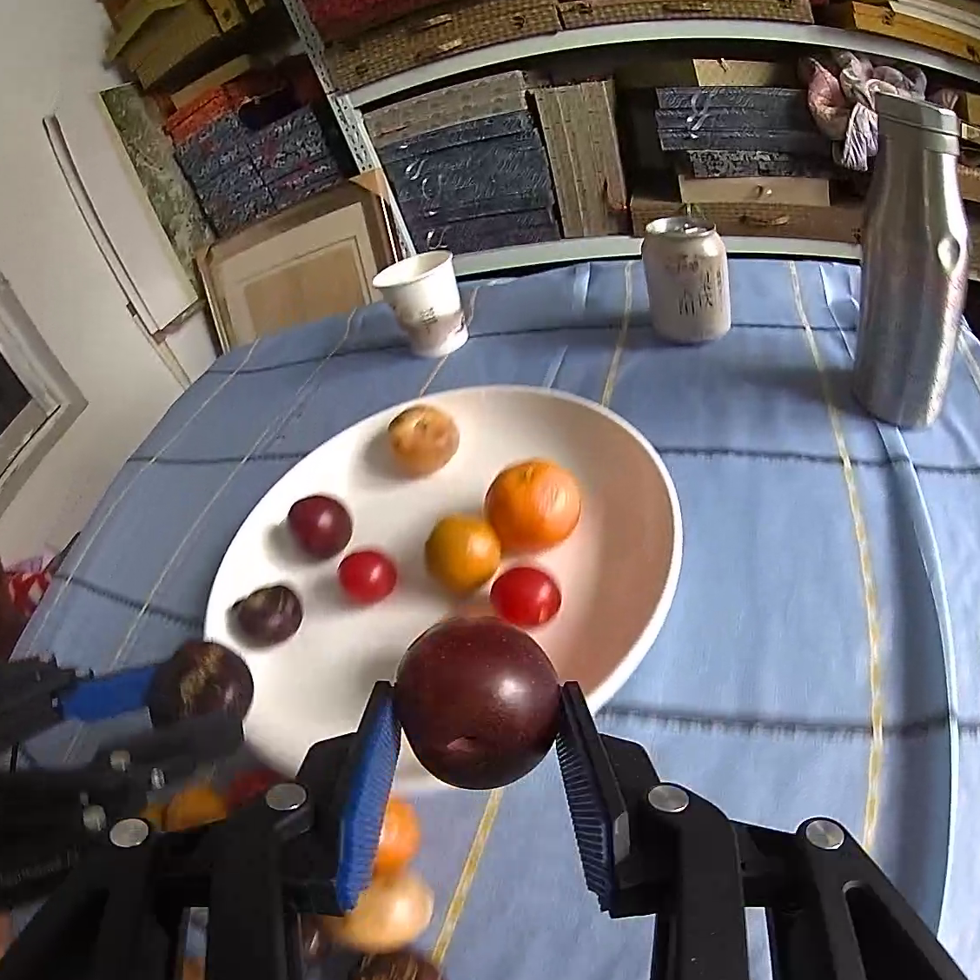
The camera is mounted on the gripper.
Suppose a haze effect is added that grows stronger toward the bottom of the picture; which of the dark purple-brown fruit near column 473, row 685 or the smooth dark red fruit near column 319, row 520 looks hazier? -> The dark purple-brown fruit
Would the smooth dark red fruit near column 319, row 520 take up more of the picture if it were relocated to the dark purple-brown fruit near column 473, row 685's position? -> Yes
